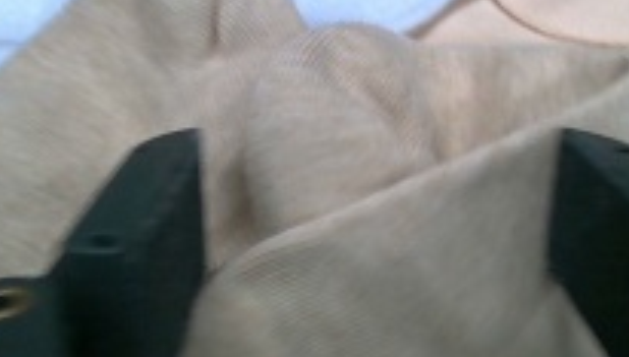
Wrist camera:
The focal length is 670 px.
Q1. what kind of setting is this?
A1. it's a very tight close-up filled mostly with cloth, so the wider setting isn't visible.

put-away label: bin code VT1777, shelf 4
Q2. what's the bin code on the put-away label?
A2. the bin code is VT1777.

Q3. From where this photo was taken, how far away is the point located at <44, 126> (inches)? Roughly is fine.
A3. In this image, the depth of the point located at <44, 126> is roughly 5 inches.

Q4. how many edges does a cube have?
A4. a cube has 12 edges.

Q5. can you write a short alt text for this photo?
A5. a blurry close-up of folded fabric between two dark gripper fingers.

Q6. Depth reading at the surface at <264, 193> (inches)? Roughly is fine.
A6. Seen from the camera, the surface at <264, 193> lies at a depth of 4 inches.

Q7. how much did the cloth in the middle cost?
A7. can't tell from the photo.

